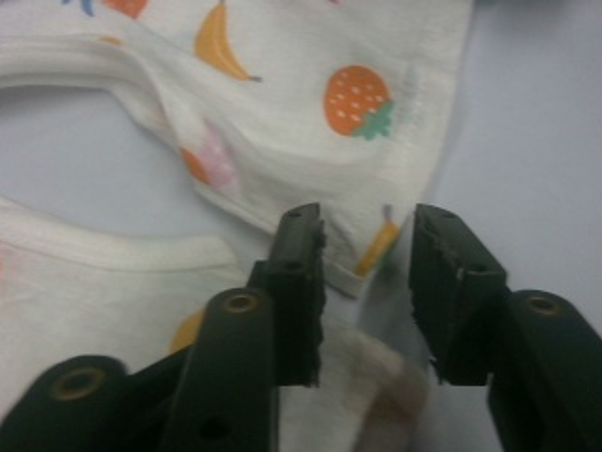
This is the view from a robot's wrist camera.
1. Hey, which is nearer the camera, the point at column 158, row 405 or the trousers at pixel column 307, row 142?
the point at column 158, row 405
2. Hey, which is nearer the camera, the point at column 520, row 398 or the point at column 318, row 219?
the point at column 520, row 398
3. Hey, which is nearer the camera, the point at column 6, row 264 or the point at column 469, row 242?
the point at column 469, row 242
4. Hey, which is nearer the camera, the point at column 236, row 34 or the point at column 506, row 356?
the point at column 506, row 356
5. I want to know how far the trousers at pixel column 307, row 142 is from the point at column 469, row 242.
about 2.7 inches
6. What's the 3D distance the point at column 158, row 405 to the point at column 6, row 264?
about 3.0 inches
